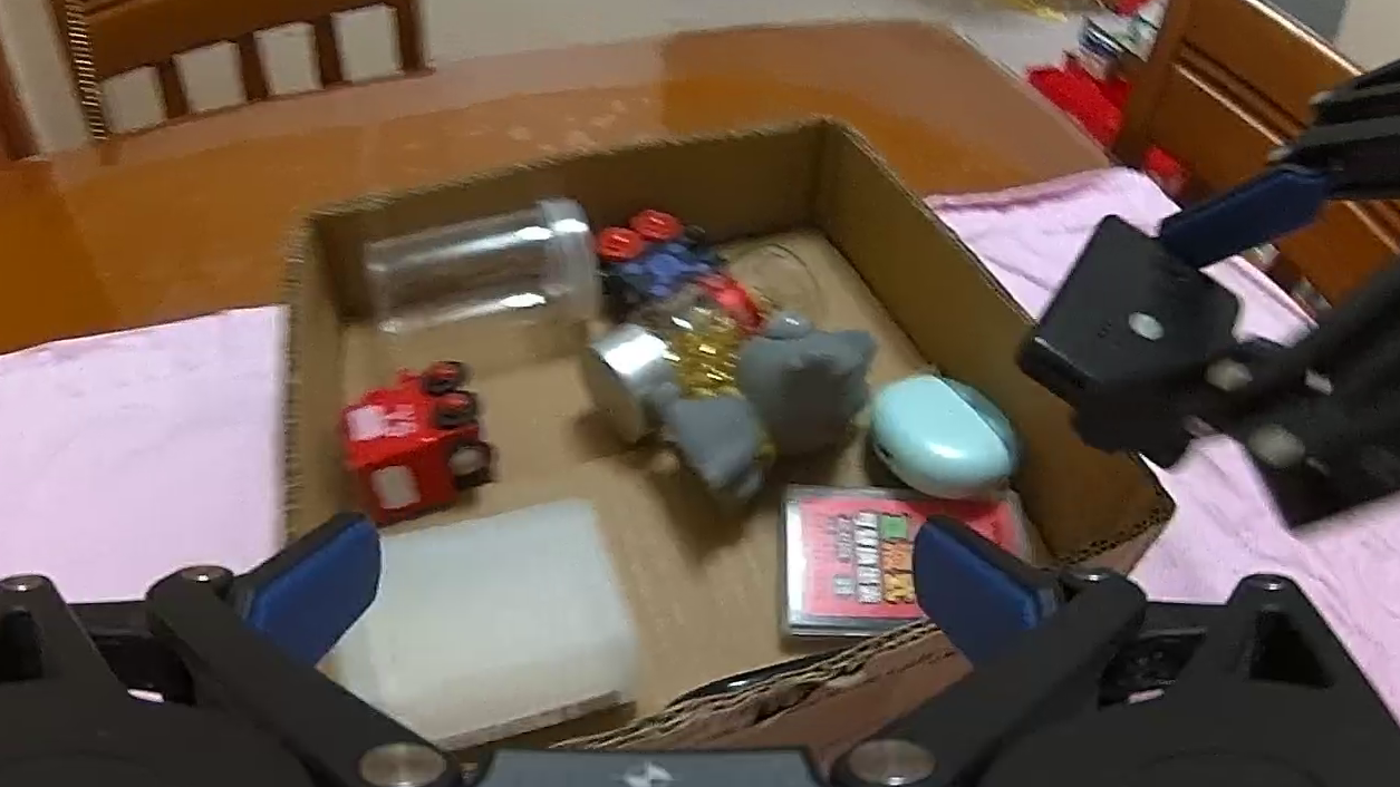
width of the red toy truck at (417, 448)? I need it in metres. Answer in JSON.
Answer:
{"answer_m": 0.048}
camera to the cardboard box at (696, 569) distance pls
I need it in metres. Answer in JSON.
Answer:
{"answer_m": 0.272}
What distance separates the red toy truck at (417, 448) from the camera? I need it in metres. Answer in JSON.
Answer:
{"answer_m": 0.268}
